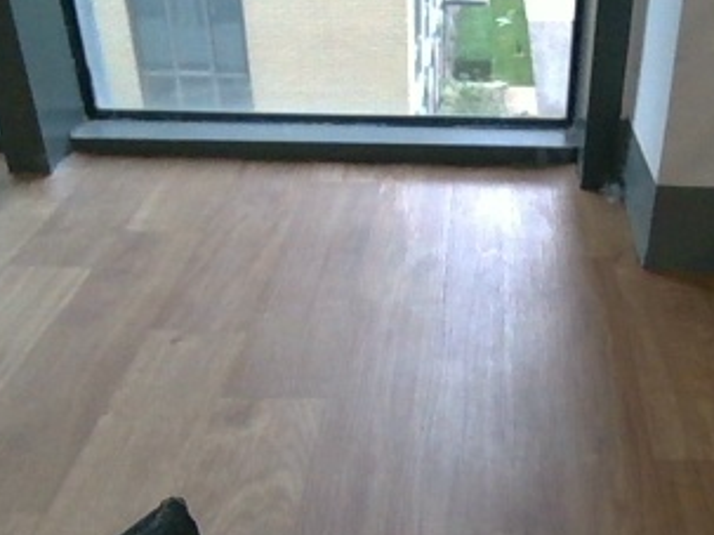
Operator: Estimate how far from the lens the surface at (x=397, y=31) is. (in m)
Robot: 1.591
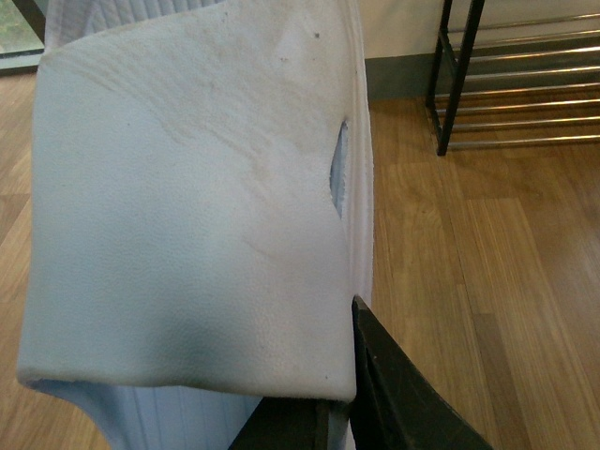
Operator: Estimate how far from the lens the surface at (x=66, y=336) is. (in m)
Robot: 0.066
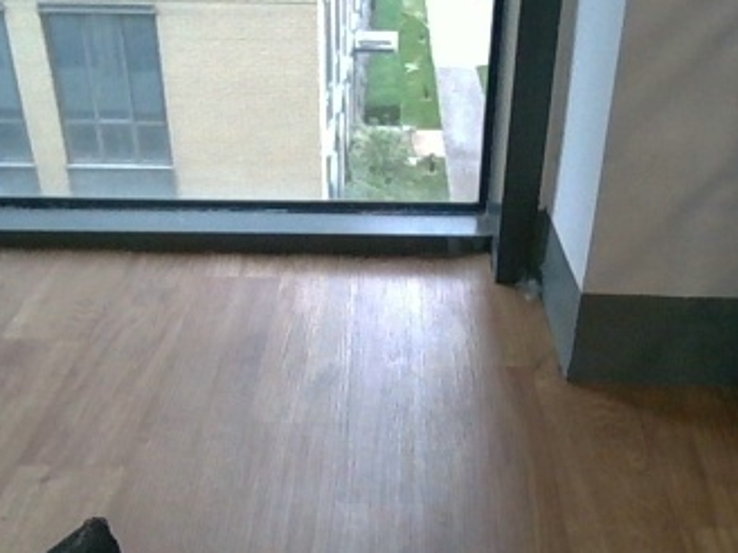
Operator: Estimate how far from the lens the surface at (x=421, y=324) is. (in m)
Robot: 1.160
